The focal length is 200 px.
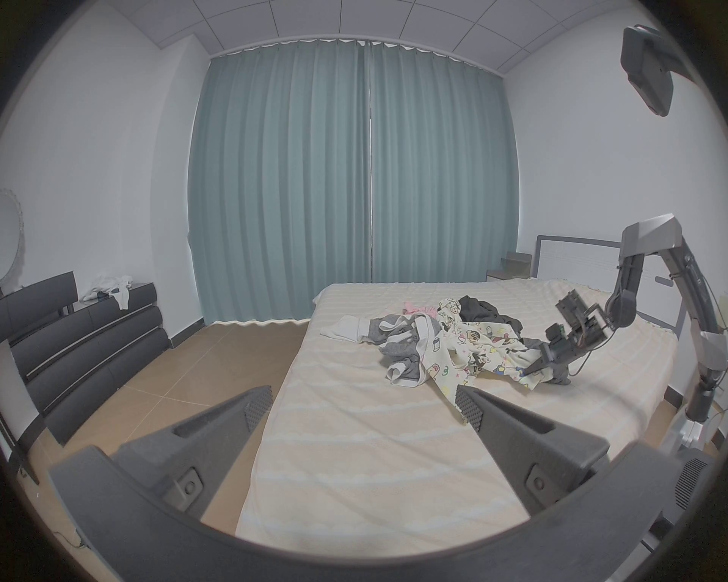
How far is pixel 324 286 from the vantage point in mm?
1731

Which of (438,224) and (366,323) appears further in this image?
(438,224)

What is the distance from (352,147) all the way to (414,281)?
1.319 m

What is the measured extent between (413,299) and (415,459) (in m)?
0.885

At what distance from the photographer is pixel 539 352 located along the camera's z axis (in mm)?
387

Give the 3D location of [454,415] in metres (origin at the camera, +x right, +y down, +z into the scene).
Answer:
(0.175, 0.241, 0.319)

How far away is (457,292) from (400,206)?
2.970 ft

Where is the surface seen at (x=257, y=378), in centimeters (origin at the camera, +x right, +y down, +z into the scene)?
(-61.7, 50.9, 100.4)

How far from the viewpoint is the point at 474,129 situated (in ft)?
4.808

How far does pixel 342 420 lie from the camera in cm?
32.3

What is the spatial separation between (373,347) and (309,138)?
1715mm

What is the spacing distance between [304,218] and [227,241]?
727 millimetres

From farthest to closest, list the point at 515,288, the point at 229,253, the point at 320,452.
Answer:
the point at 229,253 > the point at 515,288 > the point at 320,452

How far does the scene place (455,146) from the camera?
4.949 feet

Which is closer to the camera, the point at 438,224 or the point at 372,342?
the point at 372,342

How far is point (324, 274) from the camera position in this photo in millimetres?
1701

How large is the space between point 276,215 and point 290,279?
56.9cm

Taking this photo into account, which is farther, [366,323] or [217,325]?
[217,325]

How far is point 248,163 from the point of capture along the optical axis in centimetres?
134.8

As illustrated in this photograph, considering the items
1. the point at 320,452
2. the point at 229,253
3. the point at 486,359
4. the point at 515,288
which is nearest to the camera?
the point at 320,452

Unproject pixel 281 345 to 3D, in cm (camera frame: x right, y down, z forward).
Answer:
(-62.1, 41.6, 140.0)

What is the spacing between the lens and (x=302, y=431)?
0.969 feet

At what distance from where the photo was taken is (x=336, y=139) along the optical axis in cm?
139.2
